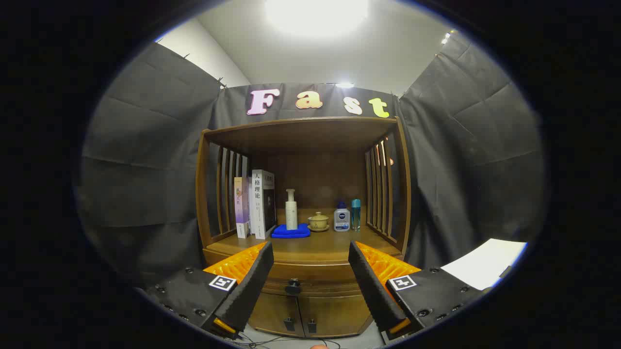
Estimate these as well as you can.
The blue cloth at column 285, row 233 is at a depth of 51.4 centimetres.
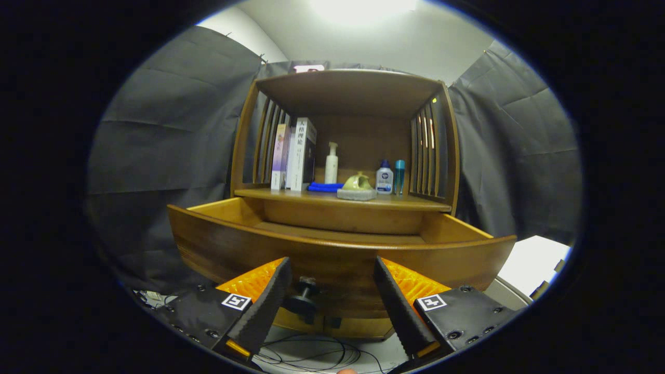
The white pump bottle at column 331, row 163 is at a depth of 59.5 centimetres.
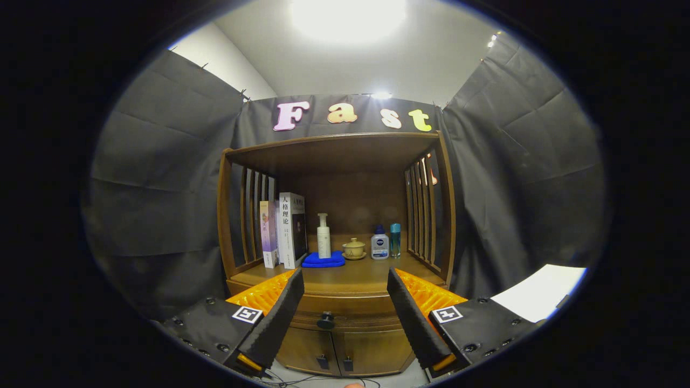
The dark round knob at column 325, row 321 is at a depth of 29.3 centimetres.
